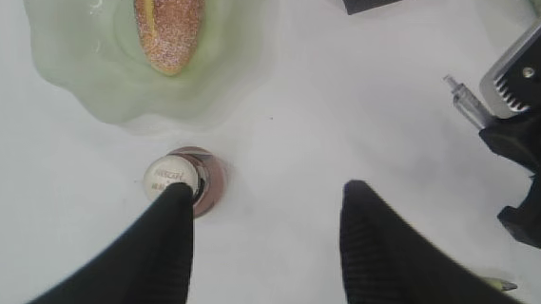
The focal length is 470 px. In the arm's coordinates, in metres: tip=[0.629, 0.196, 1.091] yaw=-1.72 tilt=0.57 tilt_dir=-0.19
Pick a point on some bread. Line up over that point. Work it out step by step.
Bread: pixel (169, 2)
Where the gripper would land: (252, 193)
Error right in the image ~ -0.075 m
Error up in the image ~ 0.165 m
Image right, in the arm's axes = (cos(yaw), sin(yaw)) = (cos(-1.72), sin(-1.72)) = (-0.149, -0.989)
Image up, in the arm's axes = (-sin(yaw), cos(yaw)) = (0.989, -0.149)
Move = error right * image right + error up * image up = -0.075 * (-0.149, -0.989) + 0.165 * (0.989, -0.149) = (0.174, 0.050) m
Goal = tip + move = (0.629, 0.196) + (0.174, 0.050) = (0.803, 0.246) m
Length of the move = sqrt(0.174**2 + 0.050**2) = 0.181 m
Lined up already (within 0.02 m)? 0.181 >= 0.02, so no
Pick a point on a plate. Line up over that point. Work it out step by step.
Plate: pixel (87, 52)
Where the gripper would land: (252, 193)
Error right in the image ~ -0.159 m
Error up in the image ~ 0.131 m
Image right, in the arm's axes = (cos(yaw), sin(yaw)) = (cos(-1.72), sin(-1.72)) = (-0.149, -0.989)
Image up, in the arm's axes = (-sin(yaw), cos(yaw)) = (0.989, -0.149)
Move = error right * image right + error up * image up = -0.159 * (-0.149, -0.989) + 0.131 * (0.989, -0.149) = (0.153, 0.138) m
Goal = tip + move = (0.629, 0.196) + (0.153, 0.138) = (0.782, 0.334) m
Length of the move = sqrt(0.153**2 + 0.138**2) = 0.206 m
Lined up already (within 0.02 m)? 0.206 >= 0.02, so no
